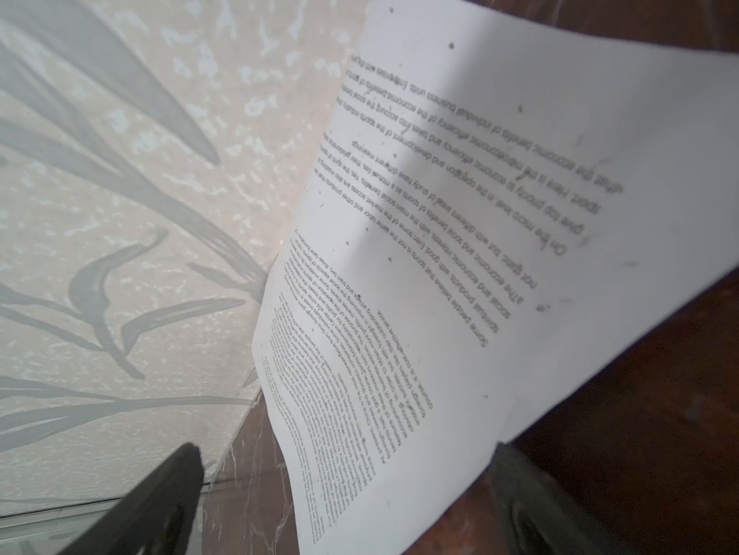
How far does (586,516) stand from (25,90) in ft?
0.894

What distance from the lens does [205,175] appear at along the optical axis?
0.202 meters

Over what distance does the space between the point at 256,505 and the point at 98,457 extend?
12.76 inches

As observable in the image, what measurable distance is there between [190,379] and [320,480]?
24.7 centimetres

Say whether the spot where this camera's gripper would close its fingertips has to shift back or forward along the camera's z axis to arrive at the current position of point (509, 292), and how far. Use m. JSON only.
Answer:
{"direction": "forward", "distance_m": 0.018}

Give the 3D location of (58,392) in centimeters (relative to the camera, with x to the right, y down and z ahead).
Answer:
(-34.2, 11.8, 31.1)

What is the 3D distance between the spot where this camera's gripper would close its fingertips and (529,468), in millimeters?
51

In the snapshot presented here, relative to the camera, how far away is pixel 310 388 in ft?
0.727

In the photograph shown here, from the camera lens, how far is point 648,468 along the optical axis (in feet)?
0.257

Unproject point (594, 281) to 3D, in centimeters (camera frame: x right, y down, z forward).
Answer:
(6.1, 0.1, 9.2)

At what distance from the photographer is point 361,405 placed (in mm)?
173

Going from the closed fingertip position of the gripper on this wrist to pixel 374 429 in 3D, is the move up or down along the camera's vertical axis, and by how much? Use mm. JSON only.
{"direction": "down", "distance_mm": 23}

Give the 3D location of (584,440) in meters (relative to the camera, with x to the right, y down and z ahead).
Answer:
(0.057, 0.041, 0.089)

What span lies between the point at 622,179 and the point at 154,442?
606 mm

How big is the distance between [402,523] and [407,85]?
0.190m

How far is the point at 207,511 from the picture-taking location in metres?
0.544

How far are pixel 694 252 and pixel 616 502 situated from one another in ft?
0.191

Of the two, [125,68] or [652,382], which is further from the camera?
[125,68]

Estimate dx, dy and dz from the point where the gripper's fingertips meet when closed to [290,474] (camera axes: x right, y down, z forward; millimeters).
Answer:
(-53, 93, 144)

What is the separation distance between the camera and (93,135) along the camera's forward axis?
168 mm

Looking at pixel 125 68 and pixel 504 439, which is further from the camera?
pixel 125 68

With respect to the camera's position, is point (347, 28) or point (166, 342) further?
point (166, 342)

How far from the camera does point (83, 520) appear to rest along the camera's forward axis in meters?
0.534

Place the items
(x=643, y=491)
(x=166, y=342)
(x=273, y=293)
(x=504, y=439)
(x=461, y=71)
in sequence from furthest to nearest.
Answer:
(x=166, y=342), (x=273, y=293), (x=461, y=71), (x=504, y=439), (x=643, y=491)

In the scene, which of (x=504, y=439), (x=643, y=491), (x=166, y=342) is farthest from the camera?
(x=166, y=342)

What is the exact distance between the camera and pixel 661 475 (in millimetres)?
77

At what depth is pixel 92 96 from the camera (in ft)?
0.512
